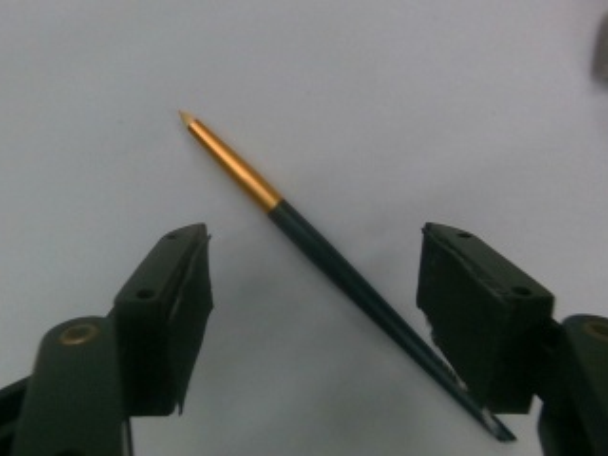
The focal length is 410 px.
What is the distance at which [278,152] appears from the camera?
0.426 ft

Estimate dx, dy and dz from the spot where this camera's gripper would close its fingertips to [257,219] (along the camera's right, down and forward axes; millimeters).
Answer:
(-16, -10, 15)

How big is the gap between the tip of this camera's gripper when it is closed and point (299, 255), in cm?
1.7

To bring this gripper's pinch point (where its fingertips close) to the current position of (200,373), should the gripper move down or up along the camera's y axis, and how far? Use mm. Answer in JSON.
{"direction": "down", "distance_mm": 37}

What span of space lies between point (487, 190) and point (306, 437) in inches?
3.91

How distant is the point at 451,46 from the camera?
5.47 inches

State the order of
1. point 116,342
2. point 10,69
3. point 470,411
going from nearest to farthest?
point 116,342 → point 10,69 → point 470,411

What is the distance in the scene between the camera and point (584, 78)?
14.6cm

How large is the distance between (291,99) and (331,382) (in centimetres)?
9.1

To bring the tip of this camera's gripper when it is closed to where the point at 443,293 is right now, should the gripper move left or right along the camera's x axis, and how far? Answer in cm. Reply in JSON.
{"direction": "right", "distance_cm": 2.8}

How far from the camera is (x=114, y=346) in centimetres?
5.9

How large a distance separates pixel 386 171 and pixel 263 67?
5.1cm

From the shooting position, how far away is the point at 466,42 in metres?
0.14

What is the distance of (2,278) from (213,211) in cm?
6.6

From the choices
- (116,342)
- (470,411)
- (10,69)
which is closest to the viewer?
(116,342)

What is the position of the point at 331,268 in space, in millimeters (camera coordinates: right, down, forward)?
(8, 13, 129)

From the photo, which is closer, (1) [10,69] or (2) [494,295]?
(2) [494,295]

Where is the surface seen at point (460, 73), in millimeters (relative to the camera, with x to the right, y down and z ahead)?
(51, -51, 139)

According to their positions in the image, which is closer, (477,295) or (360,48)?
(477,295)

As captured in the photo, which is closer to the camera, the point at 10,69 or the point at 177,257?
the point at 177,257

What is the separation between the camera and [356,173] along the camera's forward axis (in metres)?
0.13

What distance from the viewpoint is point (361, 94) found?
0.13 meters

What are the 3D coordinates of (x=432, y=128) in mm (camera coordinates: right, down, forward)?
(42, -33, 138)

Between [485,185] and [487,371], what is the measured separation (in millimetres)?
81

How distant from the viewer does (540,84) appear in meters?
0.14

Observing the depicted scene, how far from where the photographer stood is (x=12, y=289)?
4.61 inches

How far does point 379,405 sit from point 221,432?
5.1 centimetres
